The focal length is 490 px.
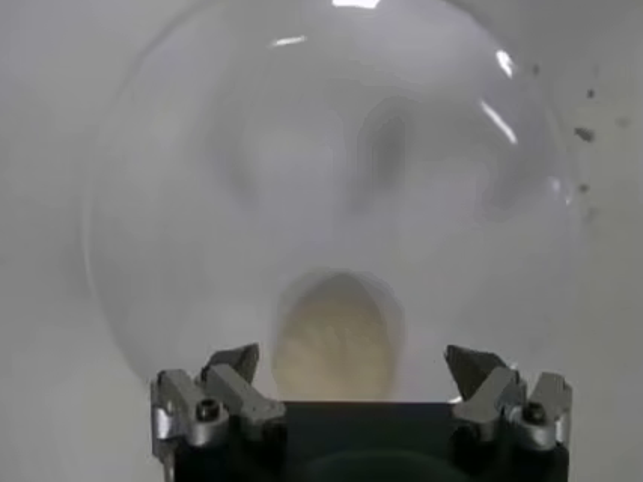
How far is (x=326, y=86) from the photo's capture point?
0.329 metres

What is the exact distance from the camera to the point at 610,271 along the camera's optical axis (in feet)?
1.144

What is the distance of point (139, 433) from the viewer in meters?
0.331

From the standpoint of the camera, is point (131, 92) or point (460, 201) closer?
point (131, 92)

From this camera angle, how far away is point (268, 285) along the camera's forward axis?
0.331 metres

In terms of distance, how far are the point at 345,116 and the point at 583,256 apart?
0.642 feet

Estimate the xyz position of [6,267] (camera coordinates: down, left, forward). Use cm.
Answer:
(1.7, 20.5, 32.4)

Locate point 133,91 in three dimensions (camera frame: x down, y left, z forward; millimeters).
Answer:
(-93, 116, 305)

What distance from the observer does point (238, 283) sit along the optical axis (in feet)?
1.081

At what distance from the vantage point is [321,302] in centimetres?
33.4

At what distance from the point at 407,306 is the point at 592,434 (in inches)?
6.57

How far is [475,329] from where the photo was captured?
339mm

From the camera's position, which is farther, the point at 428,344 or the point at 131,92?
the point at 428,344

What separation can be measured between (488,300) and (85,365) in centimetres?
27.6

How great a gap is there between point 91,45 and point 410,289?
0.880 feet

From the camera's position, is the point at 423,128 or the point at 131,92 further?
the point at 423,128

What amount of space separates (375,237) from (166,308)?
0.146 metres

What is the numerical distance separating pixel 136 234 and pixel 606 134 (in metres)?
0.332

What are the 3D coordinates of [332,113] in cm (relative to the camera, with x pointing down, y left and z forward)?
(-8.6, -0.7, 33.1)

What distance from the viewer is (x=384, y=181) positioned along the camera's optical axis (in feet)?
1.101

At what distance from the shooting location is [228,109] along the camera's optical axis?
0.324 meters
